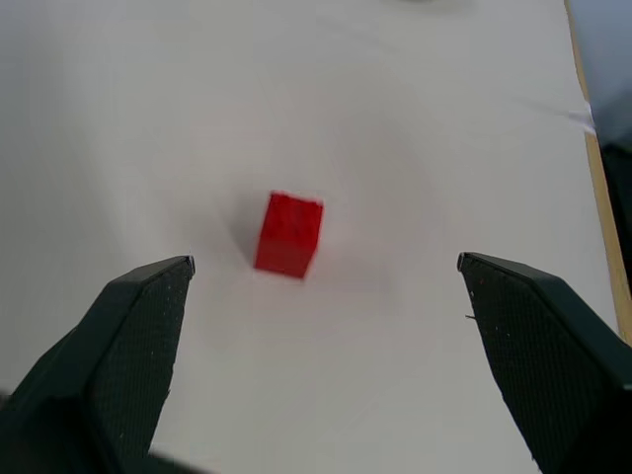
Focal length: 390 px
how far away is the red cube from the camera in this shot Somewhere near 20.4 cm.
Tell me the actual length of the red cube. Approximately 4.4 cm.
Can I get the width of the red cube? 3.0 cm
